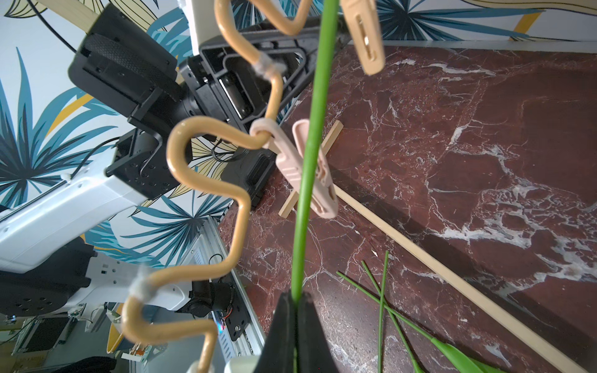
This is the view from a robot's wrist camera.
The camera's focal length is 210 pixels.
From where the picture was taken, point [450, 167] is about 36.2cm away.
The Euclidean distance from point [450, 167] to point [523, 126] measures 10.7cm.
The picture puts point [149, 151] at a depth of 21.9cm.
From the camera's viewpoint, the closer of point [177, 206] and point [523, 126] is point [523, 126].
